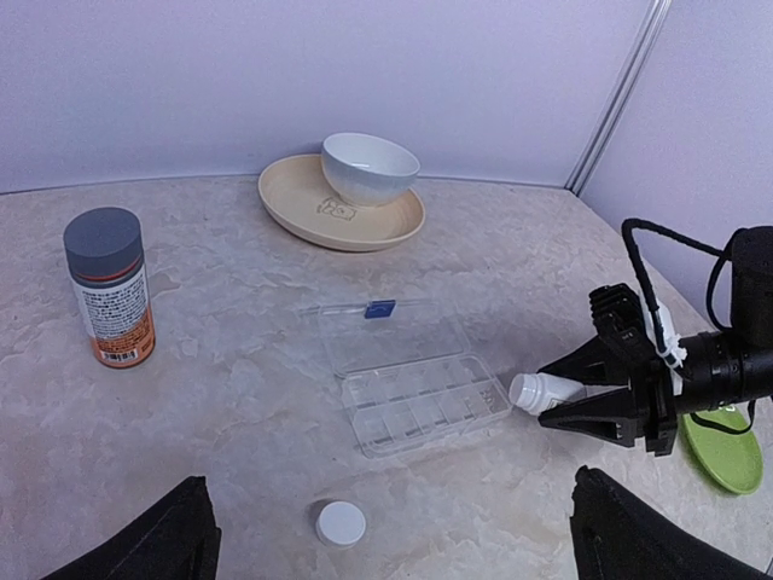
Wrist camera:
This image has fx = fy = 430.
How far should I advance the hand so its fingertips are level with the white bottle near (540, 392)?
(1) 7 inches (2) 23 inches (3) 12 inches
1

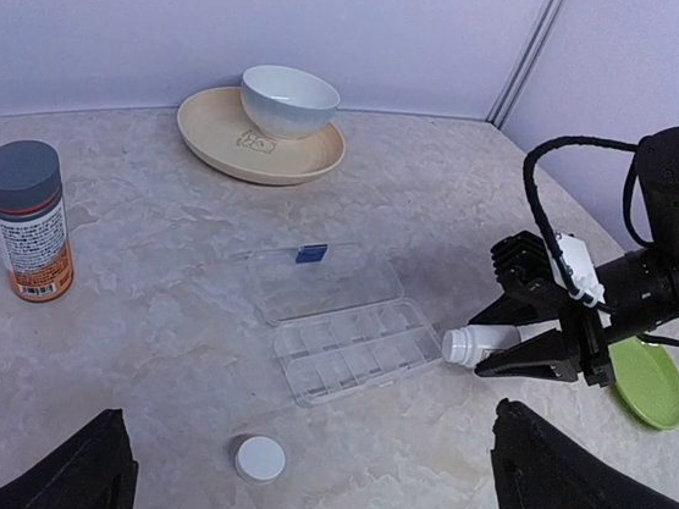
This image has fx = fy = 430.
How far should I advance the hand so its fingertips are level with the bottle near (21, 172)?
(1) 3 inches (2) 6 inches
2

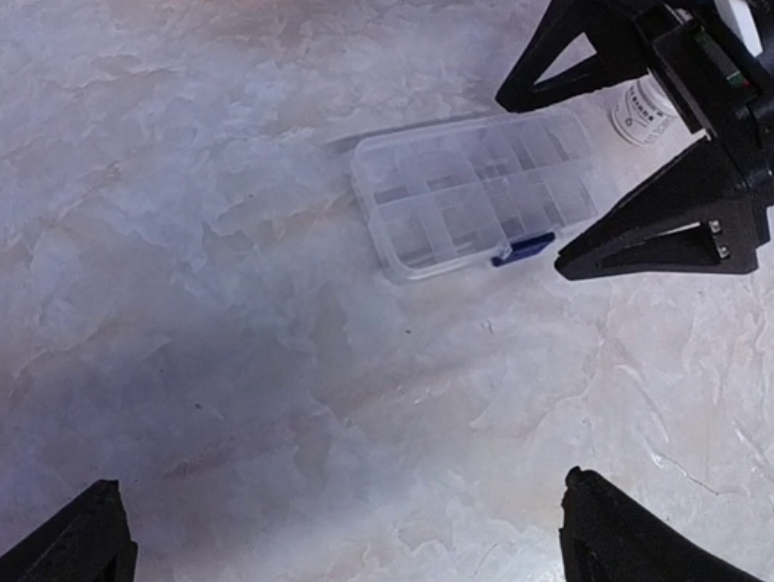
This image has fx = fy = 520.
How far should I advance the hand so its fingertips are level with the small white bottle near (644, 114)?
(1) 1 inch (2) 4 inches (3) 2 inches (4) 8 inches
4

